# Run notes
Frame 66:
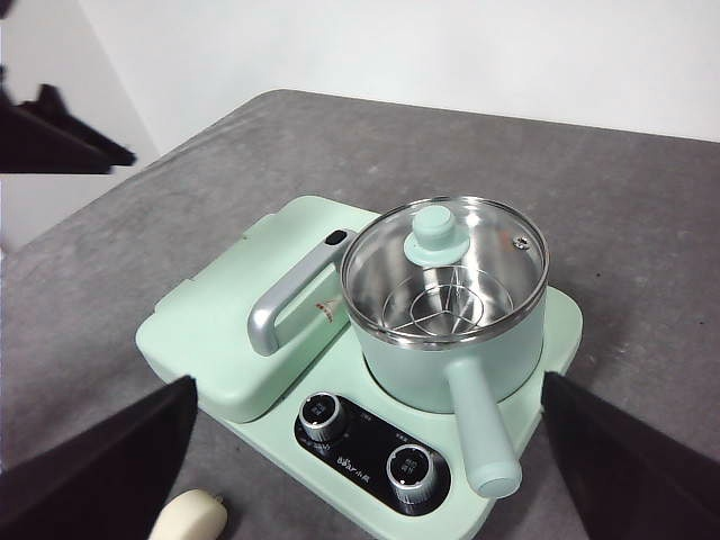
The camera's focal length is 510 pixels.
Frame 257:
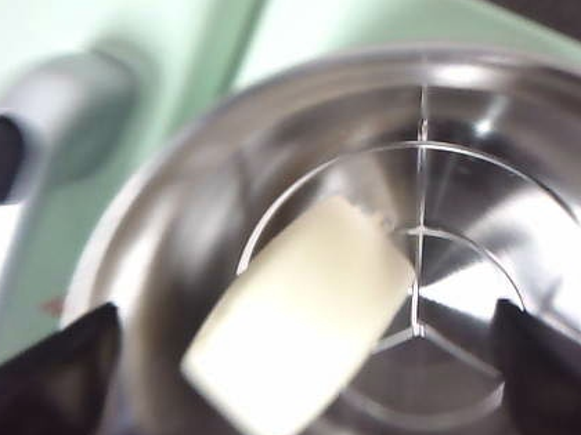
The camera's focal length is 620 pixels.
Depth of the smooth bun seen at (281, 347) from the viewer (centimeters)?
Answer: 14.9 cm
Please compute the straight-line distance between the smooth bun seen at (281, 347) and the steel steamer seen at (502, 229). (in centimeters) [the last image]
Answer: 6.6 cm
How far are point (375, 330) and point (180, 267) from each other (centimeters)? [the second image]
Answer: 4.9 cm
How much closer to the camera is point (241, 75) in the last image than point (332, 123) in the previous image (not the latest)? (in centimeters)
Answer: 71.8 cm
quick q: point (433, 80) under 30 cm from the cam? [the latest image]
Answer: yes
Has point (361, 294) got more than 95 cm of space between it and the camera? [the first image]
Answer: no
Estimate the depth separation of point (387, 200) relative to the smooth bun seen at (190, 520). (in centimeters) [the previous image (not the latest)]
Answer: 32.1 cm
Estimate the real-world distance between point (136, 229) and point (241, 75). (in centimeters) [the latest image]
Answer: 8.5 cm
